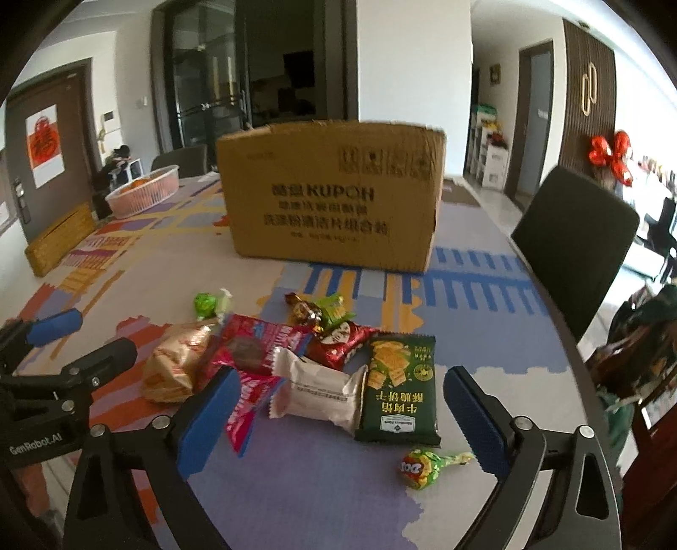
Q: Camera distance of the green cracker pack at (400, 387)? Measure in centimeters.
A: about 15.9 centimeters
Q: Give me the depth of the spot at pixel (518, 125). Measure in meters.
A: about 2.229 meters
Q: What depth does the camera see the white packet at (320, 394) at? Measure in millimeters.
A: about 146 millimeters
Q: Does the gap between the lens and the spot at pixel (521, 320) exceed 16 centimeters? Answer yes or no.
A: yes
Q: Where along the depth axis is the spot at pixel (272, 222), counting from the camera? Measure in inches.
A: about 10.6 inches
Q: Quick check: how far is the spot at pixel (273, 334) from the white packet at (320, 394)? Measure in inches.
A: about 2.8 inches
